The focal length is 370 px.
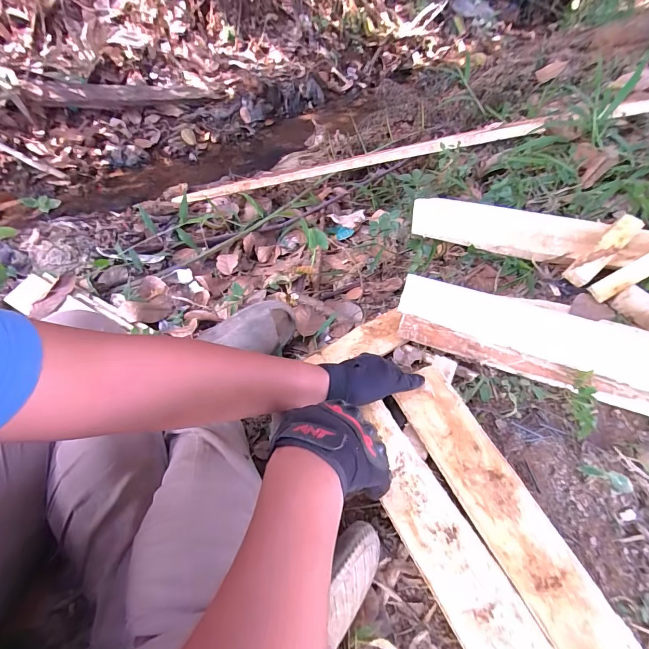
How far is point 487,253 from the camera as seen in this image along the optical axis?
807mm

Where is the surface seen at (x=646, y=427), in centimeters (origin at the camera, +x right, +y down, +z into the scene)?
(53.2, 16.9, 61.1)

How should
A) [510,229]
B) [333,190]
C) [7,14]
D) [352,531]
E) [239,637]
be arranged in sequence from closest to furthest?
[239,637] → [352,531] → [510,229] → [333,190] → [7,14]

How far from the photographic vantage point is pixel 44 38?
1.59 meters

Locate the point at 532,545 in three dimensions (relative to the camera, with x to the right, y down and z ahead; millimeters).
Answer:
(251, 266, 448)

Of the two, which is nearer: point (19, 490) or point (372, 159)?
point (19, 490)

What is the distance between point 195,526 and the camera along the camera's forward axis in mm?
346

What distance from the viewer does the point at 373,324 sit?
2.342ft

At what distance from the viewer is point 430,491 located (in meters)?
0.46

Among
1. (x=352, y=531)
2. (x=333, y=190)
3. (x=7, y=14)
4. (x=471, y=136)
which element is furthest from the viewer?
(x=7, y=14)

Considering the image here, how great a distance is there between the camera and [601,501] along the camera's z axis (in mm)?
542

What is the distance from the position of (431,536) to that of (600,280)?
24.40 inches

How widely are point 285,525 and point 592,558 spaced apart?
1.621ft

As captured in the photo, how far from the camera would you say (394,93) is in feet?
5.40

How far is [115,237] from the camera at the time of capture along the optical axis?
98.1 centimetres

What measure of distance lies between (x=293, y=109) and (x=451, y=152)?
141.3 centimetres

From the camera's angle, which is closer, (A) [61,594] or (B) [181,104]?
(A) [61,594]

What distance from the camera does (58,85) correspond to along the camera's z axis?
1.53 meters

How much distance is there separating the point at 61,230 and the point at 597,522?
4.196 ft

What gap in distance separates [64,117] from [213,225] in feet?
3.53

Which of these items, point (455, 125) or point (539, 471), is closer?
point (539, 471)

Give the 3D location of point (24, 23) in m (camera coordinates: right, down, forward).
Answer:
(-1.354, -1.362, 1.628)

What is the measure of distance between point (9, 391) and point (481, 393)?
59.2cm
